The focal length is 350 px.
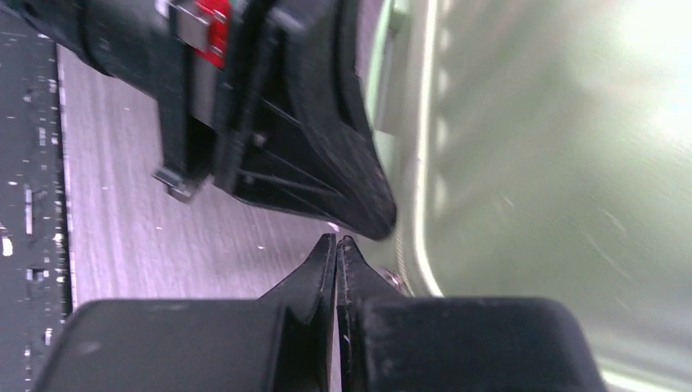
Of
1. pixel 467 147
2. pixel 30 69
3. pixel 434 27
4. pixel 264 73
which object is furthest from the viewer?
pixel 30 69

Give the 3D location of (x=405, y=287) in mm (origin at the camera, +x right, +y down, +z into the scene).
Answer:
(28, 37, 151)

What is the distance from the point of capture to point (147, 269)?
253 millimetres

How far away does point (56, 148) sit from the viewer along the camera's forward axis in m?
0.28

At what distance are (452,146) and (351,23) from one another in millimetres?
64

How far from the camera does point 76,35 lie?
0.378ft

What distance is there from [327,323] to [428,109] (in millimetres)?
131

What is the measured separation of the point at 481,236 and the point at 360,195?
0.178 ft

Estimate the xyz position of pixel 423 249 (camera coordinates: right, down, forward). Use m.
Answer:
(0.033, 0.020, 0.143)

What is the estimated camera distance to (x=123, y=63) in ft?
0.39

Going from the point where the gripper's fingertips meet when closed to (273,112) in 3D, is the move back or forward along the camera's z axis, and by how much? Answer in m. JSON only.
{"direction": "back", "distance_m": 0.022}

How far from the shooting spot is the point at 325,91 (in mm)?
118

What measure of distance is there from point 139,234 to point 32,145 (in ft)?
0.37

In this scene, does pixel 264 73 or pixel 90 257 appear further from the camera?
pixel 90 257

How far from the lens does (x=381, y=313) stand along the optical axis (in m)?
0.03

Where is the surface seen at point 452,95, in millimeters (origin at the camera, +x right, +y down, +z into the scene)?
(50, -47, 158)

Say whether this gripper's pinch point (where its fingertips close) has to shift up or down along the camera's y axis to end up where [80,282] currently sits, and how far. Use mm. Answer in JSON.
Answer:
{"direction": "down", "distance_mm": 38}

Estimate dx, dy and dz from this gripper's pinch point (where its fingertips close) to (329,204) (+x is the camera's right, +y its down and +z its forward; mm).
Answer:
(-3, -16, 17)

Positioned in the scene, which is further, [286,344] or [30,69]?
[30,69]

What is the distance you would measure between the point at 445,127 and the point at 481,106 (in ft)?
0.07

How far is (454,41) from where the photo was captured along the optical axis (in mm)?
168

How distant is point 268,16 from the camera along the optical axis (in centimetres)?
8.8

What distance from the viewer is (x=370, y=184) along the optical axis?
153mm

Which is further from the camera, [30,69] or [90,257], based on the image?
[30,69]

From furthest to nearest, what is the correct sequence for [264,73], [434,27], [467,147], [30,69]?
[30,69]
[434,27]
[467,147]
[264,73]

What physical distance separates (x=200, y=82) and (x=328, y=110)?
42mm

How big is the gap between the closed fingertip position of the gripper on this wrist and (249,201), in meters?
0.04
